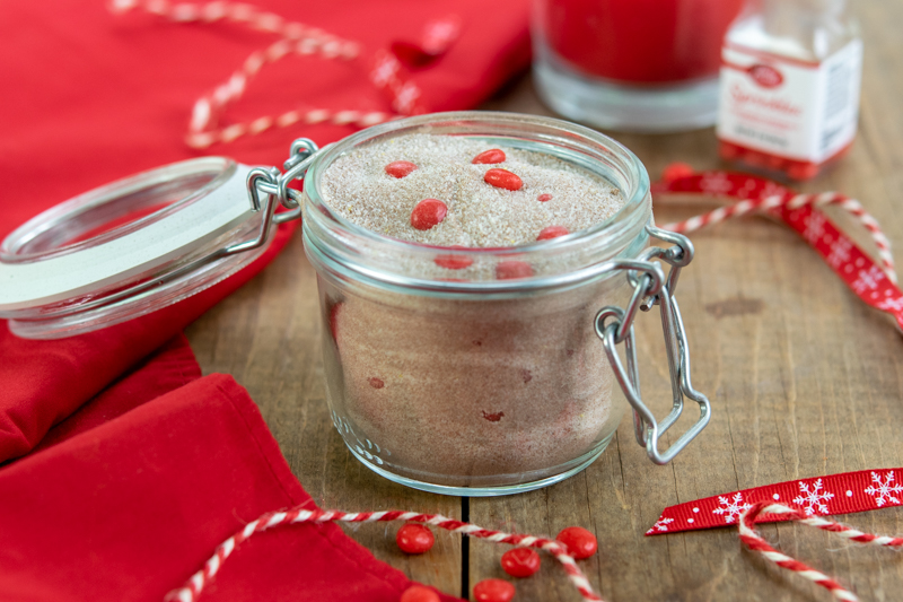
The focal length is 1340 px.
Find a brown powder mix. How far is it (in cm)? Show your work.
Pixel: (464, 193)
Edge pixels: (322, 184), (622, 202)
Size in the image = √((622 − 322)² + (202 − 184)²) = 301 px
Real size ≈ 7.0 cm
Depth = focal length × real size ÷ size in the image = 1340 × 7.0 ÷ 301 = 31.2 cm
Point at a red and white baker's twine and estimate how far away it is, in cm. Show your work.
Pixel: (375, 517)
Edge pixels: (165, 599), (561, 544)
Size in the image = √((561 − 165)² + (599 − 544)²) = 400 px
Real size ≈ 8.9 cm
Depth = focal length × real size ÷ size in the image = 1340 × 8.9 ÷ 400 = 29.8 cm
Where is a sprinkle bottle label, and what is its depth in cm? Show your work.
Pixel: (790, 102)
Edge pixels: (720, 101), (858, 104)
Size in the image = √((858 − 720)² + (104 − 101)²) = 138 px
Real size ≈ 4.6 cm
Depth = focal length × real size ÷ size in the image = 1340 × 4.6 ÷ 138 = 44.7 cm
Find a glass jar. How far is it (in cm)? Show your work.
Pixel: (473, 325)
Edge pixels: (415, 485), (551, 119)
Size in the image = √((551 − 415)² + (485 − 119)²) = 390 px
Real size ≈ 8.8 cm
Depth = focal length × real size ÷ size in the image = 1340 × 8.8 ÷ 390 = 30.2 cm
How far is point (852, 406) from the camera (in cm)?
35.0
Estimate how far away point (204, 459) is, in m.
0.31
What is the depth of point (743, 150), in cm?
47.0
